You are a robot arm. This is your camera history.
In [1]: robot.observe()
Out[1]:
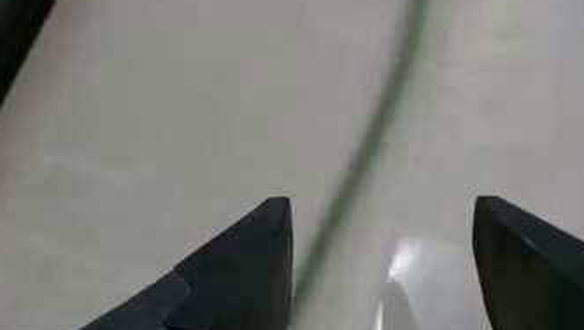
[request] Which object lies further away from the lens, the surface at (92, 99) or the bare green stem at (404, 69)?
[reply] surface at (92, 99)
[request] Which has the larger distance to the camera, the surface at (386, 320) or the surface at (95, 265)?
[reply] surface at (95, 265)
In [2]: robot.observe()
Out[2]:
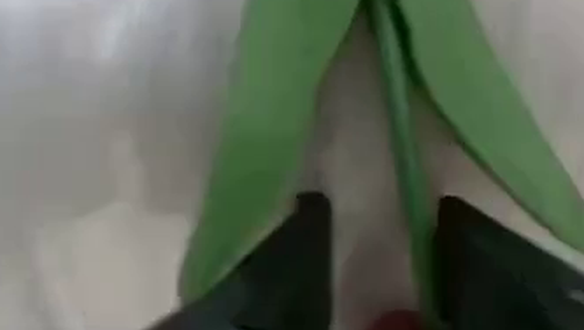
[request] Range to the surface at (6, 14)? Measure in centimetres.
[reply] 8.5
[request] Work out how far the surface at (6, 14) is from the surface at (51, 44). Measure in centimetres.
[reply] 0.7
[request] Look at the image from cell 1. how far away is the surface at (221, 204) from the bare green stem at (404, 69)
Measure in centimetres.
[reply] 8.0
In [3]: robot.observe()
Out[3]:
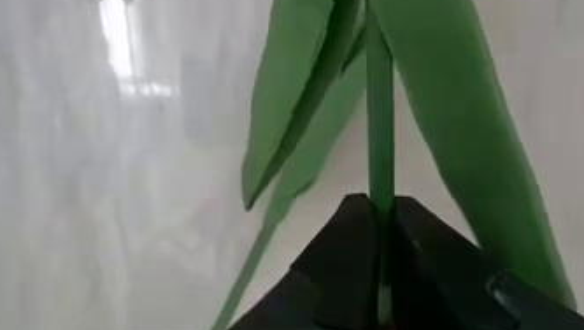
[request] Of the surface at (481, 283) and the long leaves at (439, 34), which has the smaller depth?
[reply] surface at (481, 283)
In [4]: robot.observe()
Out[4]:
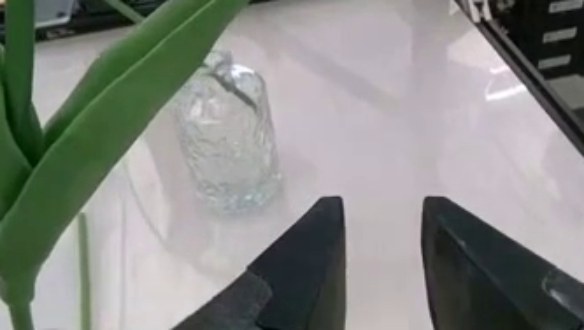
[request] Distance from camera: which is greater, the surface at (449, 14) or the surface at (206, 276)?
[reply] surface at (449, 14)
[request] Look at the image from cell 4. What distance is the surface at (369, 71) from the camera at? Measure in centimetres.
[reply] 50.9
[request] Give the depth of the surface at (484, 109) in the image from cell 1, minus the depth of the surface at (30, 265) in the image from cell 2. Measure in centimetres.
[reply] 7.8
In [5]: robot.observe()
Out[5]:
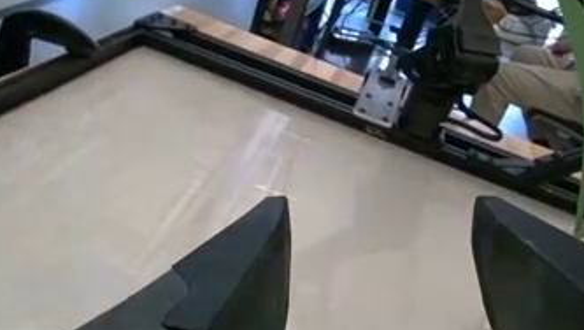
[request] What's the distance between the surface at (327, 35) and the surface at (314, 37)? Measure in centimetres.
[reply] 8.1
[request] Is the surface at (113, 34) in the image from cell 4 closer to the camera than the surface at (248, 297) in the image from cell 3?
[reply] No
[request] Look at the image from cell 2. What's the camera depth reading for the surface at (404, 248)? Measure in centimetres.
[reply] 10.8
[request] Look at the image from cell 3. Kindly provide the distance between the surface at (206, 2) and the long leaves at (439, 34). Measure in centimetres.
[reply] 12.3
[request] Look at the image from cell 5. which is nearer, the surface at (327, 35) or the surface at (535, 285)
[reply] surface at (535, 285)
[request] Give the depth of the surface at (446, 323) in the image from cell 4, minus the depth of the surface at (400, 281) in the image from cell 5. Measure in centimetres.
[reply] -38.9
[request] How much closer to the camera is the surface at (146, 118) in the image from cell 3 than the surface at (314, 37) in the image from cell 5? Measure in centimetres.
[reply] 253.1
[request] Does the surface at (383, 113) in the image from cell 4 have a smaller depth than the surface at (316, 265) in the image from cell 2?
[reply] No
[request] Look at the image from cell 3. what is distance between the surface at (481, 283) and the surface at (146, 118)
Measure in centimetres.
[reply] 16.0
